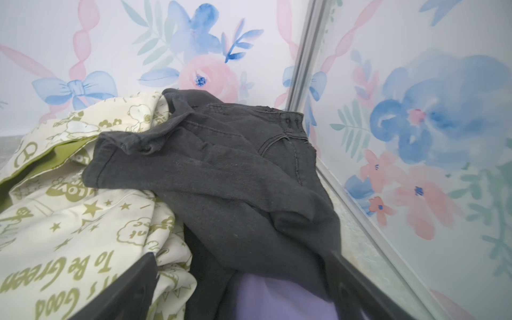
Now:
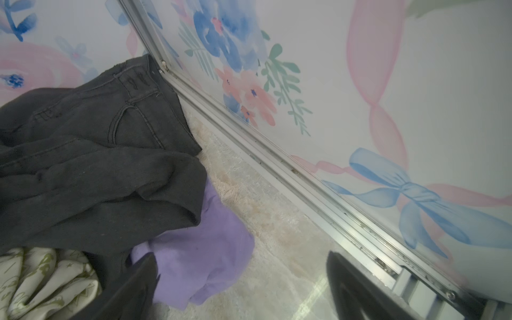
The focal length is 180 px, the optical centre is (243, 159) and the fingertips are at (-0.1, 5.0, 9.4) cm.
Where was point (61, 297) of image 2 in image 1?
[177, 277]
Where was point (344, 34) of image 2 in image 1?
out of view
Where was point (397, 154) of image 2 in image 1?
out of view
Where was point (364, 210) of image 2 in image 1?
out of view
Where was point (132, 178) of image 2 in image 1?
[285, 197]
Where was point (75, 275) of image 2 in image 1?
[185, 260]
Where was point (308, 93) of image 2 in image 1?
out of view
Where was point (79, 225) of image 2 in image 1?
[217, 209]
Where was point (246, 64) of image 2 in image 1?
[436, 161]
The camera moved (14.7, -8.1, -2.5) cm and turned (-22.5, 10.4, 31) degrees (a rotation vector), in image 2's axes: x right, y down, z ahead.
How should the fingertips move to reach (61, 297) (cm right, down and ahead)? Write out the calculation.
In image 1: (177, 277)
Lens distortion: small
Corrected for the turn = (177, 277) rotated by (22.5, -10.4, -31) degrees = (200, 221)
Shift in x = 200 - 61 = 139 px
Pixels from centre = 200 - 243 = -43 px
Depth = (focal length * move right - pixels from centre * move ahead) / shift = (180 * 14.7 - (-43) * (-2.5)) / 139 = (2646 - 107.5) / 139 = 2538.5 / 139 = 18.3 cm
Right of the camera ~ -18.6 cm
Down from the camera ~ 13.2 cm
From the fingertips = (right, down, depth) - fingertips = (-18.6, 13.2, 18.3) - (-0.1, 5.0, 9.4) = (-18.5, 8.2, 8.9) cm
If I closed now, would that point be between the fingertips? no
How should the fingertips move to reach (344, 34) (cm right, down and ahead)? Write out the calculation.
In image 1: out of view, so can't triangulate
Estimated depth ~ 13.9 cm
Right of the camera ~ 7.9 cm
Down from the camera ~ -9.1 cm
From the fingertips = (right, down, depth) - fingertips = (7.9, -9.1, 13.9) - (-0.1, 5.0, 9.4) = (8.0, -14.1, 4.5) cm
If I closed now, would that point be between the fingertips? no
